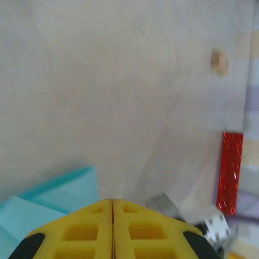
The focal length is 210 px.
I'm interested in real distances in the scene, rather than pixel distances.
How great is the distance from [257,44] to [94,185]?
0.760 m

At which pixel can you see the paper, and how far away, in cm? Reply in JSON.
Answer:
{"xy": [39, 207], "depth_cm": 14.2}

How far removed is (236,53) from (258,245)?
0.616m

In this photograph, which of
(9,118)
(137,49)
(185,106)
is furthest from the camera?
(185,106)

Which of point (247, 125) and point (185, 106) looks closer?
point (185, 106)

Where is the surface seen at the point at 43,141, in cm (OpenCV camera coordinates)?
(-6.2, 0.9, 14.8)

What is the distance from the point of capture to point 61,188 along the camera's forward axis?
0.528 feet

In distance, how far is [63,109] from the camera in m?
0.159

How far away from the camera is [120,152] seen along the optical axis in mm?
218

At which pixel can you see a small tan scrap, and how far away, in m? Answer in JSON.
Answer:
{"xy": [220, 61], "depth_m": 0.408}

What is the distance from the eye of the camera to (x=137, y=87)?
232mm

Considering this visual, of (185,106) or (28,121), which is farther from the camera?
(185,106)

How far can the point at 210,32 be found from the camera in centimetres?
39.8

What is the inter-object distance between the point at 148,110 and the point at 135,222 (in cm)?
19.0

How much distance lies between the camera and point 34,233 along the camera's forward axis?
2.41 inches

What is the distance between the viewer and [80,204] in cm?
17.6

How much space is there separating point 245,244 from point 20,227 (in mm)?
835

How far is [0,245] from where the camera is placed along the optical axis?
0.422 ft

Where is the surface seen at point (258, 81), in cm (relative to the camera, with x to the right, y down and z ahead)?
(41.5, -15.6, 71.6)
